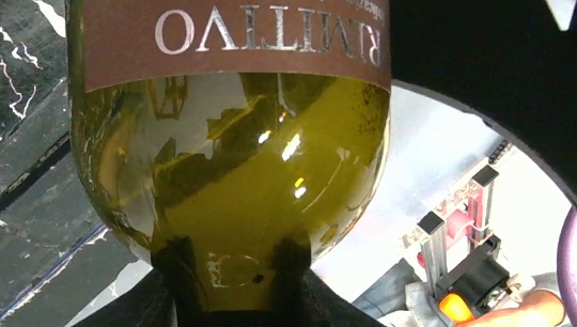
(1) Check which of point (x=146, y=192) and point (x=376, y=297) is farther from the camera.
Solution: point (x=376, y=297)
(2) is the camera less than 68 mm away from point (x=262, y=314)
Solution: no
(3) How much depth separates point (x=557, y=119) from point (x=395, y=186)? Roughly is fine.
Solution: about 462 mm
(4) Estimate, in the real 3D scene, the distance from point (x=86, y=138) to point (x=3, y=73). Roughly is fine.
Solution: about 166 mm
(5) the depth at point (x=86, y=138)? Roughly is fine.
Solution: about 89 mm
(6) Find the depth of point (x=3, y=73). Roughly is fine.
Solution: about 216 mm
